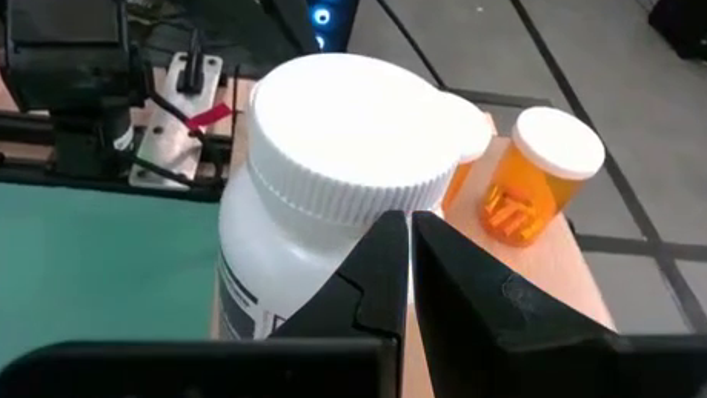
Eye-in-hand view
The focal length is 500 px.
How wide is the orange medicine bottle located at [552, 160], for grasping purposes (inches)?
1.5in.
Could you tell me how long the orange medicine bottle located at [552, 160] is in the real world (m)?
0.076m.
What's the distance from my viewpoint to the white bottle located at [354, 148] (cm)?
10.4cm.
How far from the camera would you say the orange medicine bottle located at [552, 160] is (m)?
0.234m.
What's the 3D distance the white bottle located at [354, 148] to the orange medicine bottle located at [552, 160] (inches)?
6.2in.
